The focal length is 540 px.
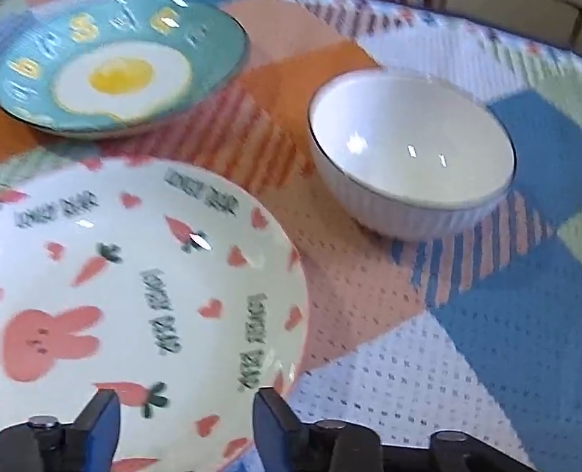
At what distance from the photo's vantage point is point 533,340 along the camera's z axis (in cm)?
28.8

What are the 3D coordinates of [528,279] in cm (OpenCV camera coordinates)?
(14.7, 2.4, 31.5)

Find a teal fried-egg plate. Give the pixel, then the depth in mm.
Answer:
[118,66], 420 mm

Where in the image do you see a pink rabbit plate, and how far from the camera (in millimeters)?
[112, 321], 266 millimeters

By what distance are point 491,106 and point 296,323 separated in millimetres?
287

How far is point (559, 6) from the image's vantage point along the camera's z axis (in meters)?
1.09

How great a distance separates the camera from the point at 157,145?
0.37 m

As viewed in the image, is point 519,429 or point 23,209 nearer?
point 519,429

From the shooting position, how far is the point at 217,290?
0.928 feet

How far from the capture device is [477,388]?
0.27 meters

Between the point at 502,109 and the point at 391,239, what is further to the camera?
the point at 502,109

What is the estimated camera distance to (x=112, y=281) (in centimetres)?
28.3

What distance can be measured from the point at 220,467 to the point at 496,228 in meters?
0.23

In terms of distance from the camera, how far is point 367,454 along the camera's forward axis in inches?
3.39

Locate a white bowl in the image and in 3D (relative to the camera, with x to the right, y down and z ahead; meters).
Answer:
(409, 156), at (0.075, -0.050, 0.336)

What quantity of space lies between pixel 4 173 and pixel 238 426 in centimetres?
25.0

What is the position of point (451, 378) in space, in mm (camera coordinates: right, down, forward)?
(85, 71, 269)

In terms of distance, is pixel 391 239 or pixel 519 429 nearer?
pixel 519 429

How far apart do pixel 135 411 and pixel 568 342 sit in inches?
9.54

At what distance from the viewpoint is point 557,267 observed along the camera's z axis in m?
0.32
